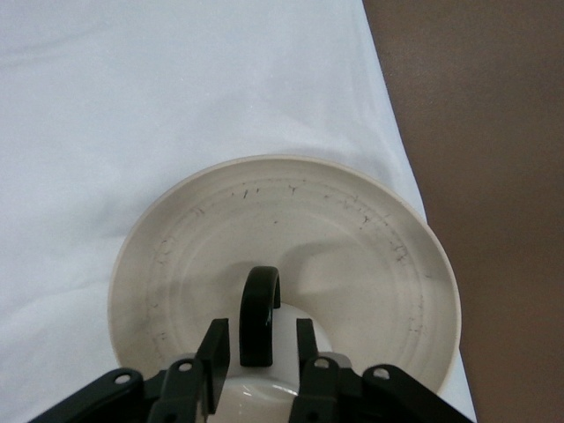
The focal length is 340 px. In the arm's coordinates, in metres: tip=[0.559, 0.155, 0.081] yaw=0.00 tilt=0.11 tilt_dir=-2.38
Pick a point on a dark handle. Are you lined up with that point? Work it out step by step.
Dark handle: at (259, 313)
Going straight down, the gripper lands at: (261, 336)
Error right in the image ≈ -0.002 m
Error up in the image ≈ 0.010 m
Image right, in the arm's axes = (cos(yaw), sin(yaw)) = (cos(0.00), sin(0.00)) = (1.000, 0.000)
Image up, in the arm's axes = (-sin(yaw), cos(yaw)) = (0.000, 1.000)
Move = error right * image right + error up * image up = -0.002 * (1.000, 0.000) + 0.010 * (0.000, 1.000) = (-0.002, 0.010) m
New position = tip + move = (0.559, 0.155) + (-0.002, 0.010) = (0.557, 0.165) m
Distance to move = sqrt((-0.002)^2 + 0.010^2) = 0.010 m
Lined up (within 0.02 m)? 0.010 < 0.02, so yes
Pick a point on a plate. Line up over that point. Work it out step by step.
Plate: at (352, 239)
Going straight down, the gripper lands at: (261, 336)
Error right in the image ≈ 0.052 m
Error up in the image ≈ 0.029 m
Image right, in the arm's axes = (cos(yaw), sin(yaw)) = (cos(0.00), sin(0.00)) = (1.000, 0.000)
Image up, in the arm's axes = (-sin(yaw), cos(yaw)) = (0.000, 1.000)
Move = error right * image right + error up * image up = 0.052 * (1.000, 0.000) + 0.029 * (0.000, 1.000) = (0.052, 0.029) m
New position = tip + move = (0.559, 0.155) + (0.052, 0.029) = (0.611, 0.184) m
Distance to move = sqrt(0.052^2 + 0.029^2) = 0.060 m
Lined up to begin with (within 0.02 m)? 0.060 >= 0.02, so no
